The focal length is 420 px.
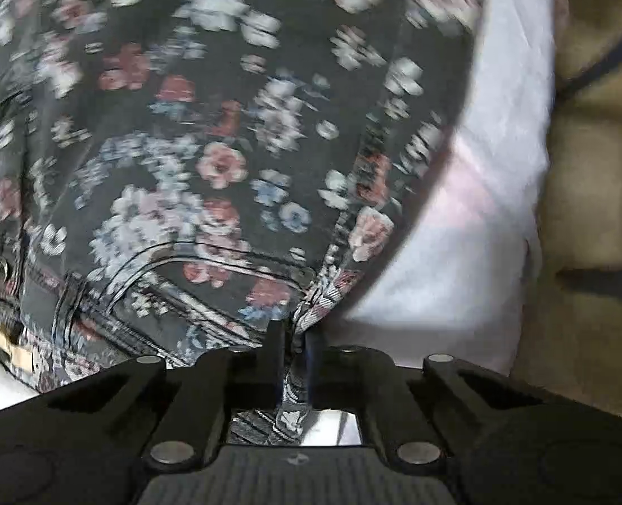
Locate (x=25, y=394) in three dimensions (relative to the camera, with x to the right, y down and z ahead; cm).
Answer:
(-17.3, 8.9, 20.1)

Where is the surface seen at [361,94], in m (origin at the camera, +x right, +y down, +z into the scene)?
(0.019, -0.057, 0.144)

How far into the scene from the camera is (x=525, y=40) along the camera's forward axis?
0.13 metres

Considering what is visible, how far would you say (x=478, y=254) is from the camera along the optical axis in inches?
5.72

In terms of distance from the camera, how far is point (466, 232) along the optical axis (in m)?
0.14

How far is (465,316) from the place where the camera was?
149 millimetres

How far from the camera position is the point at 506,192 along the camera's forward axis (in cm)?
14.1

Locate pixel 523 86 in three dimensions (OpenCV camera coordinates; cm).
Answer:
(8.2, -6.2, 13.6)

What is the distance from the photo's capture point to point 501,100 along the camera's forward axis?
0.14 meters

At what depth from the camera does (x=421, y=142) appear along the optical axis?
0.14 metres

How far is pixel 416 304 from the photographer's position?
0.15 metres

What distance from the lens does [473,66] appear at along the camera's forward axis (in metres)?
0.14
